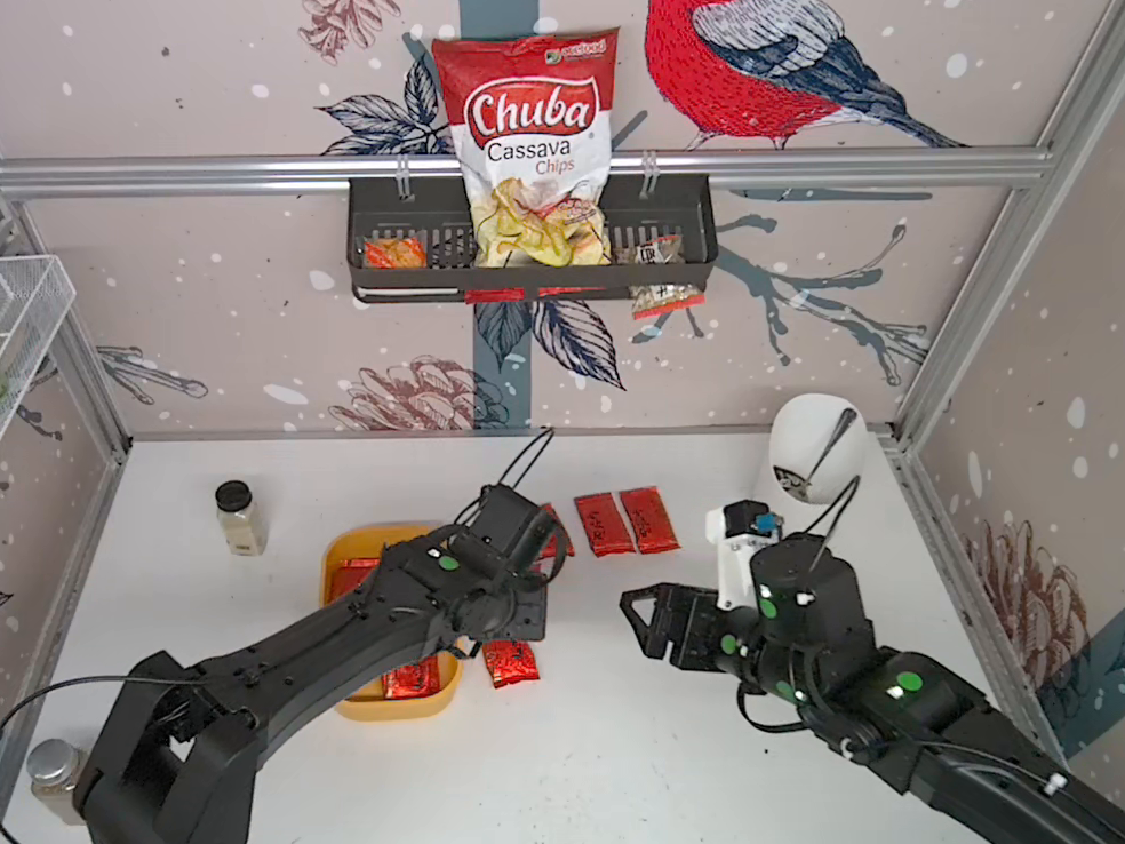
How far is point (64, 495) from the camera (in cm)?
117.8
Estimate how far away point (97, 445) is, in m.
1.24
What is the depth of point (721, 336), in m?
1.18
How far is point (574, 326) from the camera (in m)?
1.17
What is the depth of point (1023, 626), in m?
1.03
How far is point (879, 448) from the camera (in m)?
1.21
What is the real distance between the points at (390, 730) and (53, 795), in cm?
34.1
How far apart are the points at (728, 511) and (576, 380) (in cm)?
55.4
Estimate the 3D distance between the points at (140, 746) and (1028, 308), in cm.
109.0
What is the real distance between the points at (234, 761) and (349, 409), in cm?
84.6
